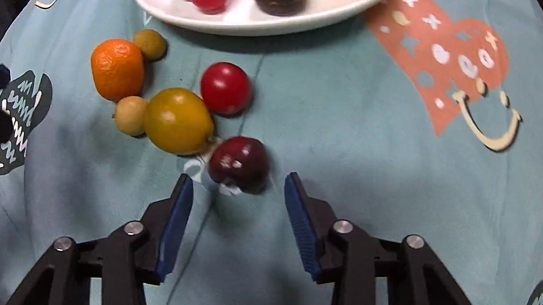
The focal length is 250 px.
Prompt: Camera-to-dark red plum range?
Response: 0.126m

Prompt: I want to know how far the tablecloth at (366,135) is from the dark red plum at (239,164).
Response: 0.077m

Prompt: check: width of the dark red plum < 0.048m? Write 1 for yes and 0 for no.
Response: 1

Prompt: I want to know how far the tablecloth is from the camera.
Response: 0.137m

